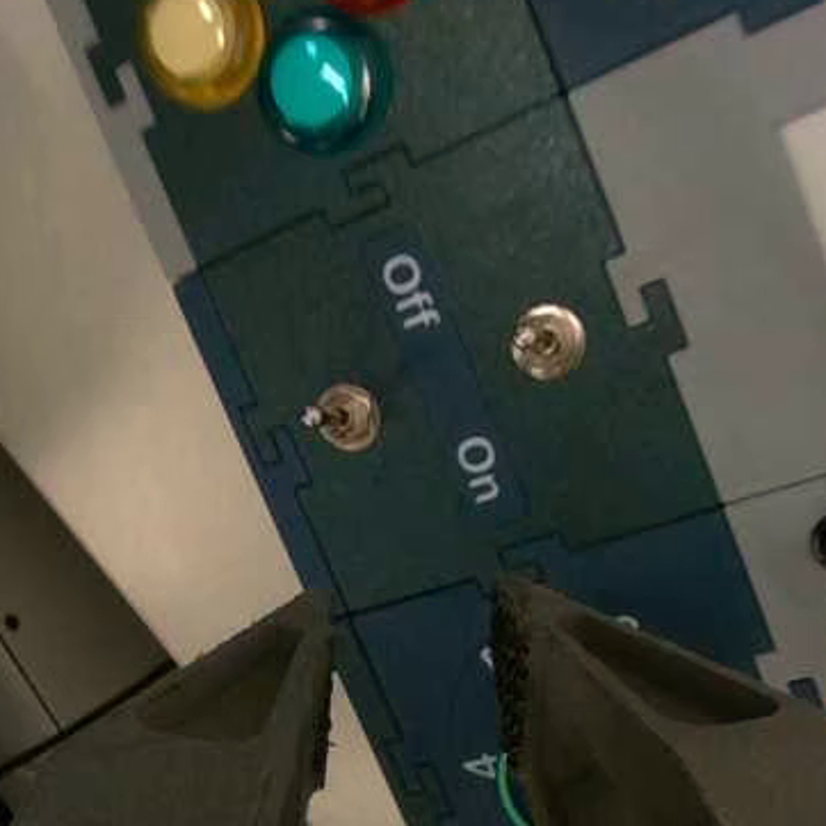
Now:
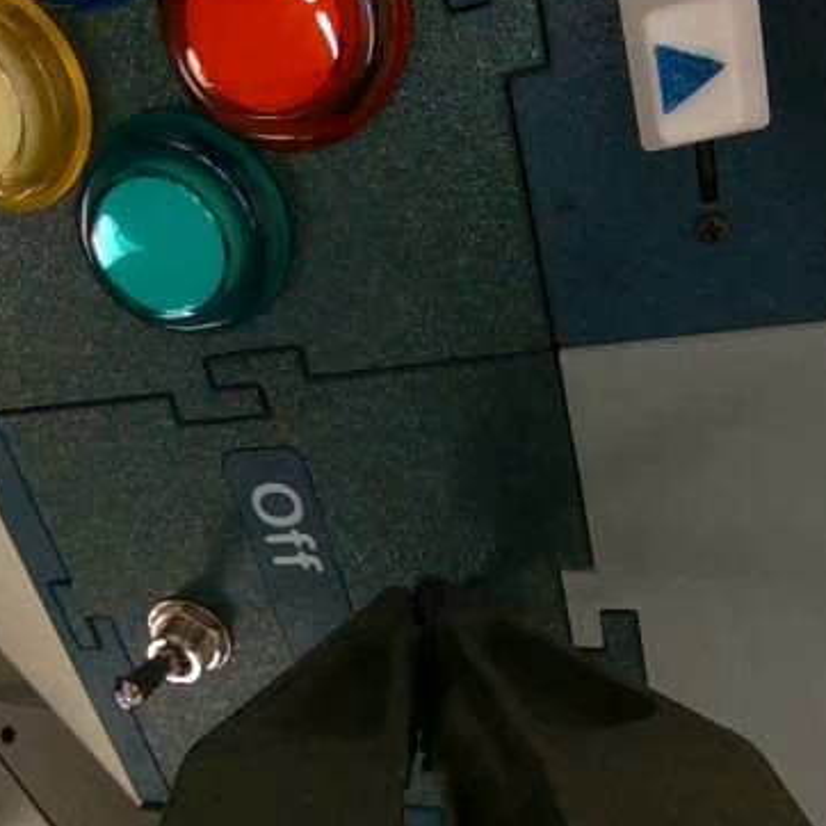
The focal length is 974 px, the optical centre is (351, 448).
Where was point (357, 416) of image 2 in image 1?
[447, 184]
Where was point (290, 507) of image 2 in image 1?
[410, 273]
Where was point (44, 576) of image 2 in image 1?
[235, 402]
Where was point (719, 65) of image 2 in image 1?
out of view
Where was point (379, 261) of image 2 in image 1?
[446, 67]
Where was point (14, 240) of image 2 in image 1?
[218, 126]
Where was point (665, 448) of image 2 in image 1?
[650, 141]
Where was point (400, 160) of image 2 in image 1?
out of view
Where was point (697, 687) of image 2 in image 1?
[724, 334]
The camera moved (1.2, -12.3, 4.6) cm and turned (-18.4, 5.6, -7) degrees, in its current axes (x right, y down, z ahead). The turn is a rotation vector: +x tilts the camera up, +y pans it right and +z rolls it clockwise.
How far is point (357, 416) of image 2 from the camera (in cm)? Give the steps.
Same point in image 1: (447, 184)
Lens distortion: small
With the camera's turn undone = (447, 184) rotated by (18.4, -5.6, 7) degrees = (415, -183)
Parallax in y = -183 - 416 = -599 px
Pixels from centre = -183 - 448 = -631 px
Depth = (focal length × move down - pixels from centre × move ahead) / parallax = (974 × (-12.3) - (-631) × 4.6) / (-599) = (-11980.2 - (-2902.6)) / (-599) = -9077.6 / (-599) = 15.2 cm
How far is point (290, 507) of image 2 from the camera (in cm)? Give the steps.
Same point in image 1: (410, 273)
Lens distortion: small
With the camera's turn undone = (410, 273) rotated by (18.4, -5.6, 7) degrees = (360, -77)
Parallax in y = -77 - 507 = -584 px
Pixels from centre = -77 - 448 = -525 px
Depth = (focal length × move down - pixels from centre × move ahead) / parallax = (974 × (-12.3) - (-525) × 4.6) / (-584) = (-11980.2 - (-2415)) / (-584) = -9565.2 / (-584) = 16.4 cm
